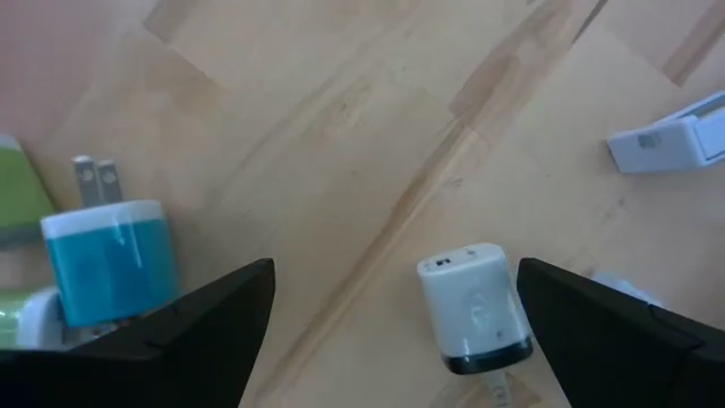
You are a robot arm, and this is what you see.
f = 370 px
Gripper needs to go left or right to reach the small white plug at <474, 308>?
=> Looks like right.
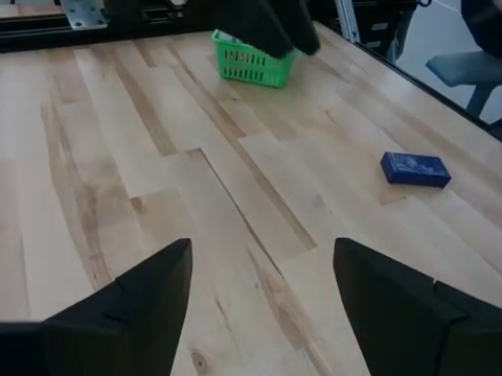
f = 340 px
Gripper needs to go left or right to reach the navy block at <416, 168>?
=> Looks like right.
